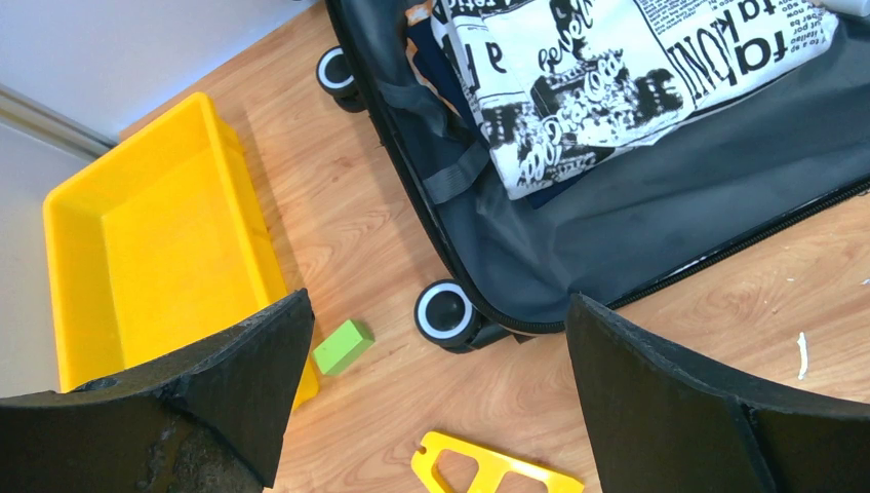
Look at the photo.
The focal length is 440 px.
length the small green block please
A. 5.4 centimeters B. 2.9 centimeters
A. 5.4 centimeters
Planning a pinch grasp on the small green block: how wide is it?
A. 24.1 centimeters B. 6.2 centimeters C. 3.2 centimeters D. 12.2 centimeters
C. 3.2 centimeters
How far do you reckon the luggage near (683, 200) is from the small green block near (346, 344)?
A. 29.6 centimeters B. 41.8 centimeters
A. 29.6 centimeters
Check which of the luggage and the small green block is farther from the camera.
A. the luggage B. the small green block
B. the small green block
